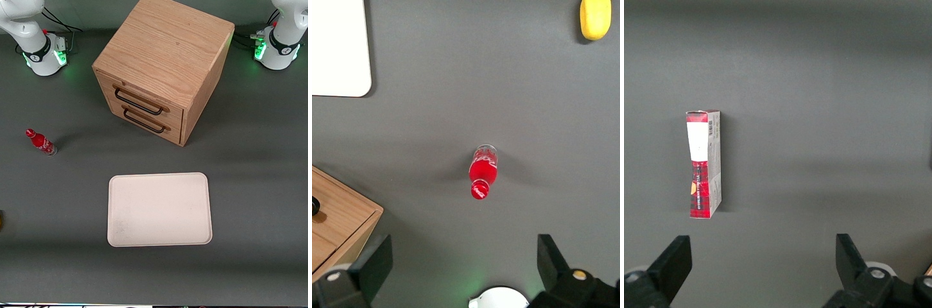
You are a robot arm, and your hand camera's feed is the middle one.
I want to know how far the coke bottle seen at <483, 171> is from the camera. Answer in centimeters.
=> 42.6 centimeters from the camera.
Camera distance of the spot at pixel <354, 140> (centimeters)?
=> Maybe 59.2 centimeters.
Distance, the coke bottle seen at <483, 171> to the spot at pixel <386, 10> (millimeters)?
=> My estimate is 372 millimeters.
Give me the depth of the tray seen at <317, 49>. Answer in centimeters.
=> It's 53.4 centimeters away.
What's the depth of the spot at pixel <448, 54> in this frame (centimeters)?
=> The spot at pixel <448, 54> sits about 50.4 centimeters away.
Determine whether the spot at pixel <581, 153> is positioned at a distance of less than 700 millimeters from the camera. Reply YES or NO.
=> YES
